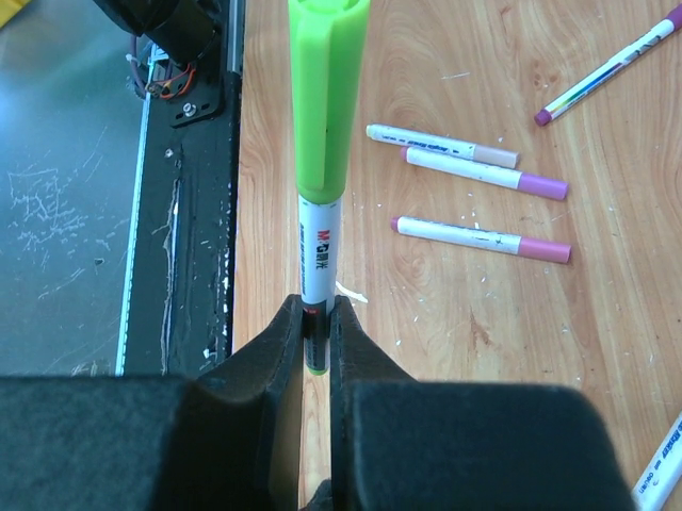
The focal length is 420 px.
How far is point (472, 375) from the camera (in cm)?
27.5
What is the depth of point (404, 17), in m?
0.373
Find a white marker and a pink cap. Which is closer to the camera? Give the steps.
White marker: pixel (472, 151), depth: about 30.6 cm
Pink cap: pixel (536, 249), depth: about 27.2 cm
Compare the depths: 27.2 < 30.6
Closer: pink cap
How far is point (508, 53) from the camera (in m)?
0.324
